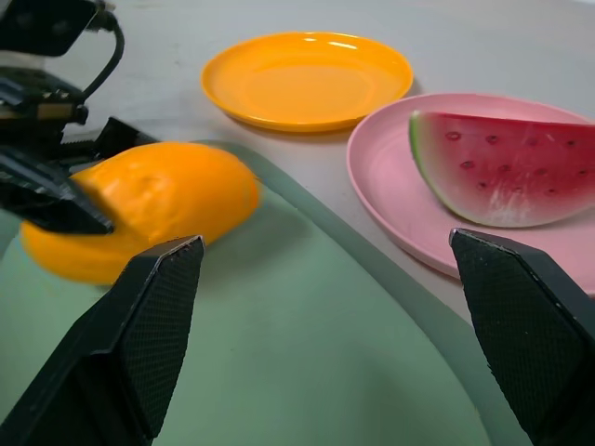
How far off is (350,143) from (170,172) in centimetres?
13.0

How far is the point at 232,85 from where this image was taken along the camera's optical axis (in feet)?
1.155

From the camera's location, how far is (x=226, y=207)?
18.8cm

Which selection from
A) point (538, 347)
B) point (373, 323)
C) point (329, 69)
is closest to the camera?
point (538, 347)

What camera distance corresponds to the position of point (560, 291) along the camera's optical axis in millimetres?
66

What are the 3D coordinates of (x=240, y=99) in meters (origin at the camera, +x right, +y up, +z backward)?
(-0.048, 0.112, -0.334)

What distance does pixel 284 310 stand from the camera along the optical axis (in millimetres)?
182

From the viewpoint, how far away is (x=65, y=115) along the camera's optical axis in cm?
18.8

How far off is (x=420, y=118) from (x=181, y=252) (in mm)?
164

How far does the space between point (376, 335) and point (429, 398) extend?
0.033 meters

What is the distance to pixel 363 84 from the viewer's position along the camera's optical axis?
345 millimetres

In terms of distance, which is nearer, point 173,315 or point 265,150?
point 173,315

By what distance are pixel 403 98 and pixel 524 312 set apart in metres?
0.252

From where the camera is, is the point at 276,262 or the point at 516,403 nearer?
the point at 516,403

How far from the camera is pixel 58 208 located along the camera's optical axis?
0.141 metres

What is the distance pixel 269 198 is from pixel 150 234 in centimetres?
9.3

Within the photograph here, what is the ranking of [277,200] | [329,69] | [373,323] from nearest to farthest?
[373,323] < [277,200] < [329,69]

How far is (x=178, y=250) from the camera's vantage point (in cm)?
8.6

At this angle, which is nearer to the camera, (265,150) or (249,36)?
(265,150)

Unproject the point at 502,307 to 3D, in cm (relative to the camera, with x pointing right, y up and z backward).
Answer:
(4.5, -1.8, -7.8)

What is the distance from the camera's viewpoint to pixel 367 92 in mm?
332

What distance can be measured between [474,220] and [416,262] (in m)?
0.052

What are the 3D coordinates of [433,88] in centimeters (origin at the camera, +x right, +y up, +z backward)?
(12.8, 12.2, -33.2)
